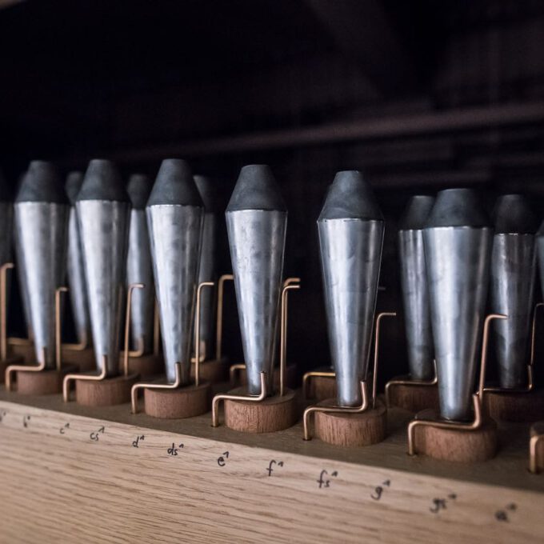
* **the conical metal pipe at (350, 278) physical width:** 30 millimeters
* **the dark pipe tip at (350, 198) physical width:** 30 millimeters
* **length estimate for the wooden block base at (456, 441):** 43 millimeters
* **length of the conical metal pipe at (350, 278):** 132 millimeters
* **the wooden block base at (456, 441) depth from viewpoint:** 467 millimeters
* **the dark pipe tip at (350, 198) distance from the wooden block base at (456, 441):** 143 millimeters
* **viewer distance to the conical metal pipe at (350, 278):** 493 millimeters
